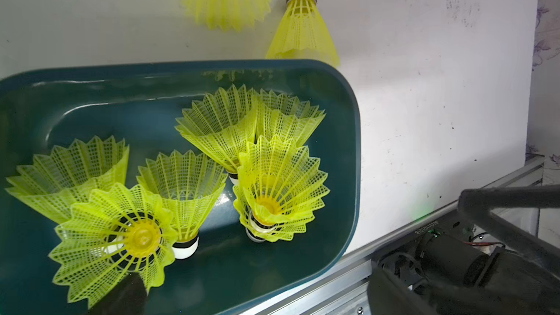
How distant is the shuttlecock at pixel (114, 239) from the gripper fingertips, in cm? It measures 12.3 centimeters.
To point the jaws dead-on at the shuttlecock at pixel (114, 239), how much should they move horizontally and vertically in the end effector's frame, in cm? It's 9.9 centimeters left and 4.2 centimeters down.
